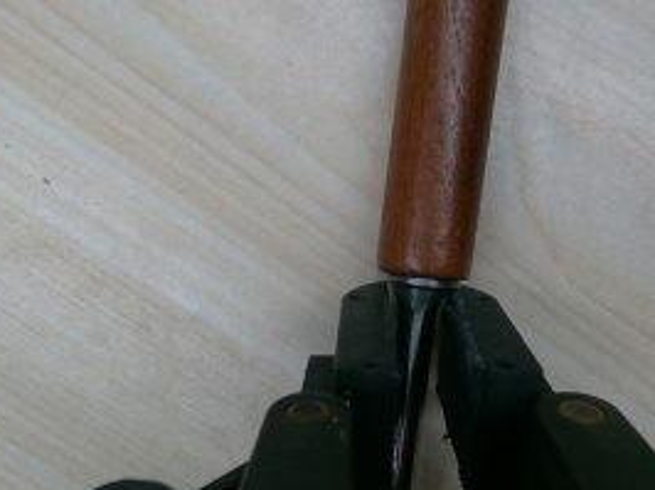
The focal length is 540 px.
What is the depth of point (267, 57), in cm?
11.0
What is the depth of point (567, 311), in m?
0.12
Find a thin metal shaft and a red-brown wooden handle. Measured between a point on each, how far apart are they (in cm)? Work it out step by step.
Thin metal shaft: pixel (417, 294), depth ≈ 8.9 cm
Red-brown wooden handle: pixel (454, 28), depth ≈ 8.0 cm
Difference across the image ≈ 4.0 cm
Depth difference = 8.9 - 8.0 = 0.9 cm
Straight-line distance = √(difference across the image² + depth difference²) = √(4.0² + 0.9²) = 4.1 cm
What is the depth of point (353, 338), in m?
0.08
